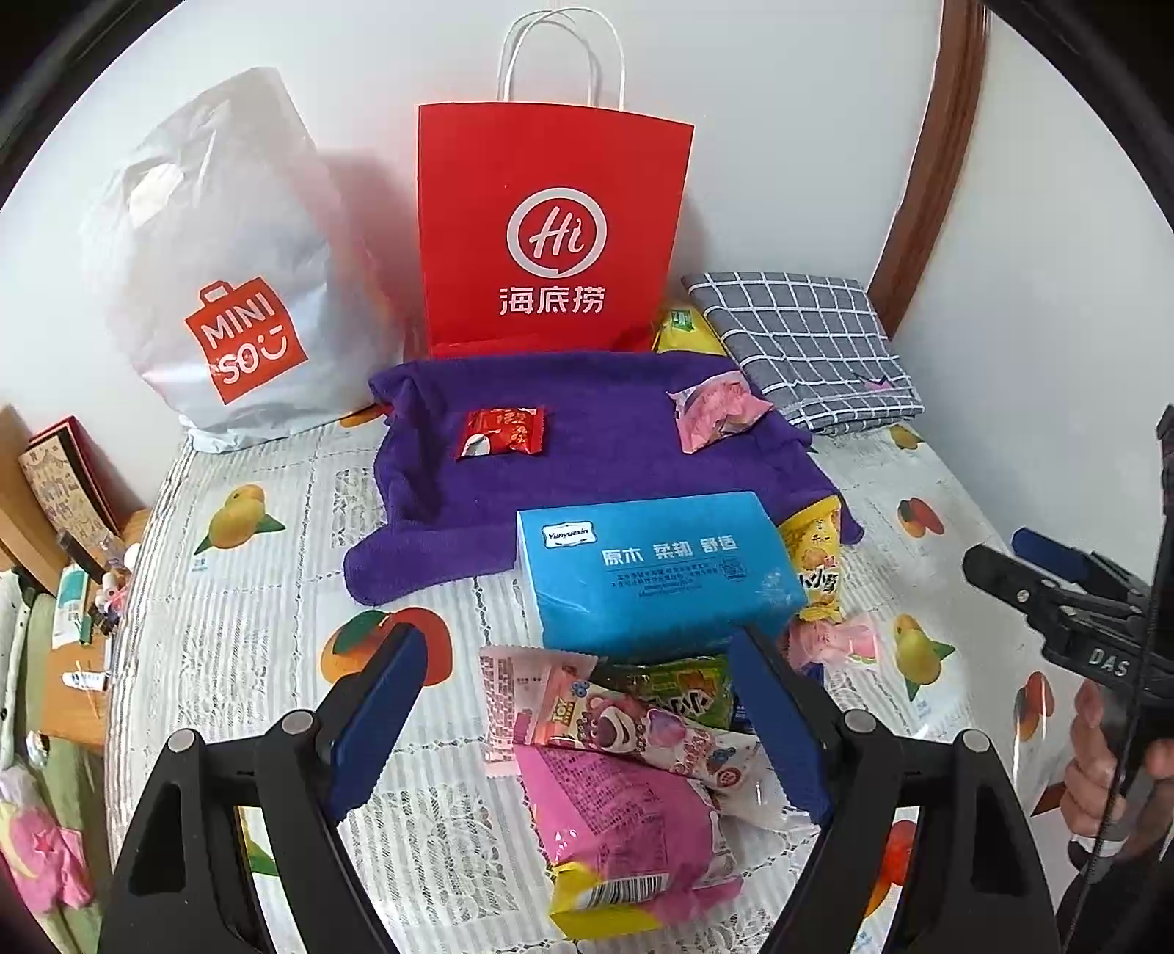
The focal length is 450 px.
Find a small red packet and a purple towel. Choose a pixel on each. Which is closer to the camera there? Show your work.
Small red packet: pixel (491, 428), depth ≈ 33.9 cm
Purple towel: pixel (613, 445), depth ≈ 37.4 cm
Comparison: 33.9 < 37.4
Answer: small red packet
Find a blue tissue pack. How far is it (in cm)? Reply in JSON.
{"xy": [637, 581], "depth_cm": 22.2}
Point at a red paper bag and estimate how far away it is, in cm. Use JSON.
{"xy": [548, 207], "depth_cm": 30.1}
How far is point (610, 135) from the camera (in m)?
0.26
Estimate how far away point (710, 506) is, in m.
0.26
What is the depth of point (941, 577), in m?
0.32
